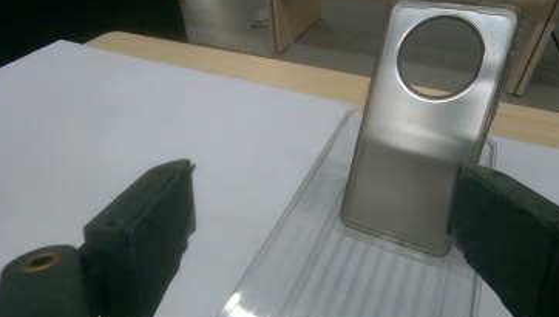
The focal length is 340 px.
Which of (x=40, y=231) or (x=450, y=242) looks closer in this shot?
(x=450, y=242)

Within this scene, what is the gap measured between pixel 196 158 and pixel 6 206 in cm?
17.0

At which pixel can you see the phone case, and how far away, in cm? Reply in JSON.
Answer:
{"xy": [417, 132], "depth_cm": 22.7}

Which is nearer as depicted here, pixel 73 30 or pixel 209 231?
pixel 209 231

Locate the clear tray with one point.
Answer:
(303, 277)

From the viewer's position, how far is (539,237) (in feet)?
0.217

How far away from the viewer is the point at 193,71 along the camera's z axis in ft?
1.516

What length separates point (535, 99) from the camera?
4.549 ft

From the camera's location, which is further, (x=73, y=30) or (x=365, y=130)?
(x=73, y=30)

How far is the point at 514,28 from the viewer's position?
7.57 inches

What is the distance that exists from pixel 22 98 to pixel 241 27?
6.324 ft

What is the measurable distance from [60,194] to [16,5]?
43.28 inches

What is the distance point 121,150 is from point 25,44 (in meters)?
1.079

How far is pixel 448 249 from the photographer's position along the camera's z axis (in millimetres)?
234

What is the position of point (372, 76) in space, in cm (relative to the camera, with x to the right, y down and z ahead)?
(6.6, -5.8, 23.5)

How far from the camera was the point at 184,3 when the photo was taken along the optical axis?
2.625m

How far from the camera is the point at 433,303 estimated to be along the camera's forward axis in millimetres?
213

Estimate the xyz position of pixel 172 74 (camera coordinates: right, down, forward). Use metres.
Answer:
(-0.146, -0.114, 0.462)

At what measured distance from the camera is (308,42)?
1.961 meters
